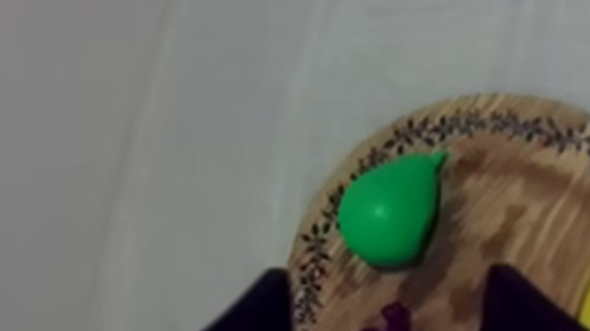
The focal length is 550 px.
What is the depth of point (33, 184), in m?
0.455
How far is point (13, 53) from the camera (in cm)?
41.6
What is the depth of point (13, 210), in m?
0.437
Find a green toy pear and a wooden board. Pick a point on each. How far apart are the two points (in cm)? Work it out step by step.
Green toy pear: pixel (388, 204), depth ≈ 36.9 cm
Wooden board: pixel (553, 186), depth ≈ 38.3 cm
Offset across the image ≈ 12.1 cm
Depth offset = 38.3 - 36.9 = 1.4 cm
Distance = √(offset across the image² + depth offset²) = √(12.1² + 1.4²) = 12.2 cm
